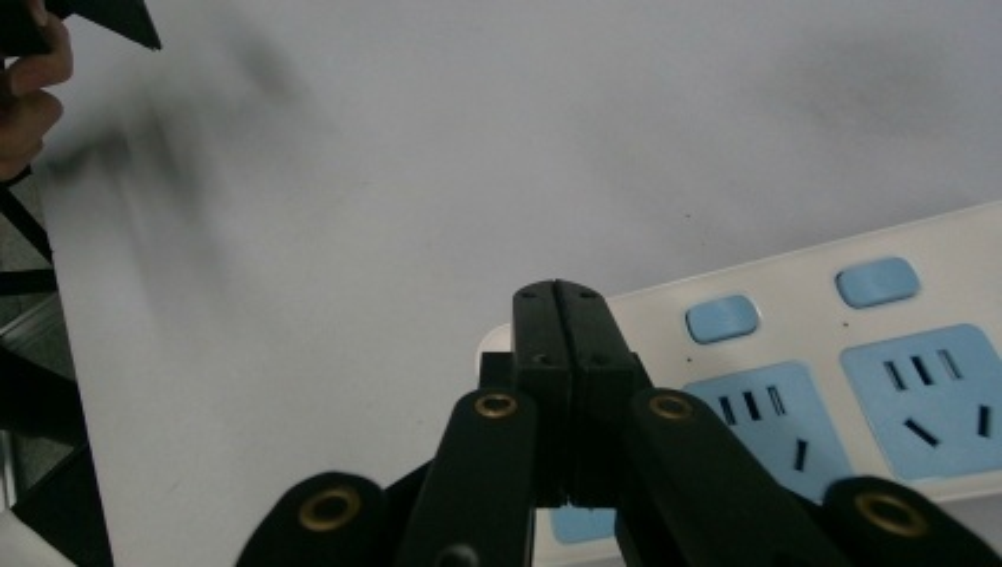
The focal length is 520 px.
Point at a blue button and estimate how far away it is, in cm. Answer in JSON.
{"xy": [877, 282], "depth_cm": 13.9}
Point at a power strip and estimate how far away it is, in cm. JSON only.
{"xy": [833, 341], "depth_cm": 13.7}
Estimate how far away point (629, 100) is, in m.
0.220
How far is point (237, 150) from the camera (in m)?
0.277
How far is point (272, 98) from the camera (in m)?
0.286
